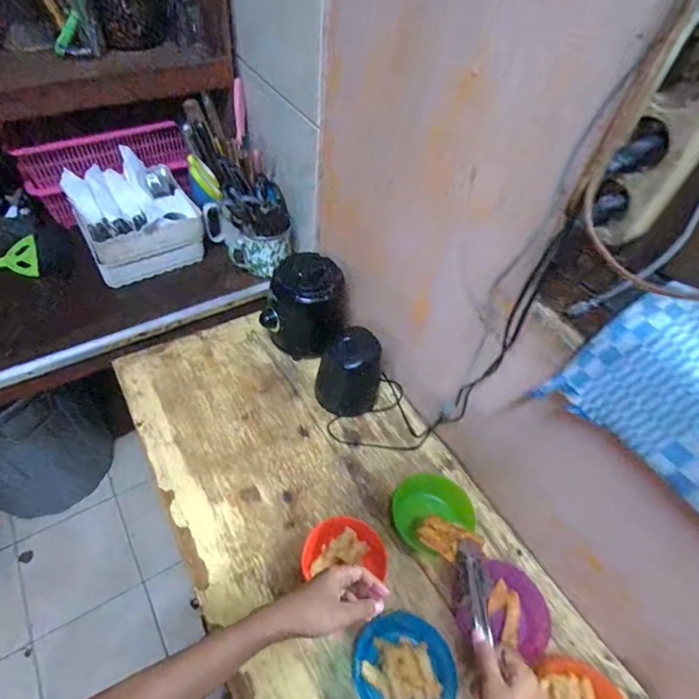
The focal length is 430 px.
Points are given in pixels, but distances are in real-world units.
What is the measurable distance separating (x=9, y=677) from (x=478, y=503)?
1.301 meters

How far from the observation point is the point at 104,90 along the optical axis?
0.884 m

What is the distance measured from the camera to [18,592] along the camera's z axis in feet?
3.738

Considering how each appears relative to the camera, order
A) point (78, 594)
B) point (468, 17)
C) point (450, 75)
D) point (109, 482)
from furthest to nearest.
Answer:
point (109, 482) → point (78, 594) → point (450, 75) → point (468, 17)

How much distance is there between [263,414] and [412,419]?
0.860 ft

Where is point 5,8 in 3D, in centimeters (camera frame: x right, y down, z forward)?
(-55.5, -54.6, 69.1)

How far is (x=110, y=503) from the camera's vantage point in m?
1.324

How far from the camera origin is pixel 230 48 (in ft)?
2.823

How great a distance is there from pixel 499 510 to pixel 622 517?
0.203 metres

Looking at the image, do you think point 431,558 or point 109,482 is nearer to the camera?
point 431,558

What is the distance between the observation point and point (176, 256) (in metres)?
0.909

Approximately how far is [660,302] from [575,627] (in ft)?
1.461

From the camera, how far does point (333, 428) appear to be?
73.8 centimetres

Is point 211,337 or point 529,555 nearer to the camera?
point 529,555

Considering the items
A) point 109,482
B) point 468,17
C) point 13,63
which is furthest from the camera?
point 109,482

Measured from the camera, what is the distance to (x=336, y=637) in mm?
531

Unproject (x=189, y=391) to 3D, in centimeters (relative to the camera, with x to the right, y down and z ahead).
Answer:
(-28.8, 7.7, 75.4)

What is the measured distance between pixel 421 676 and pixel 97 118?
1.150 m

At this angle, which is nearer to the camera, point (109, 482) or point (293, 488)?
point (293, 488)

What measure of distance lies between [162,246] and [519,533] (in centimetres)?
83.2

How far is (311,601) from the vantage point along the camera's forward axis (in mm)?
419

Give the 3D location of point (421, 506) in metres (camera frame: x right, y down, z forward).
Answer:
(0.106, 0.237, 0.646)

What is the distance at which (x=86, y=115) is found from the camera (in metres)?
0.898
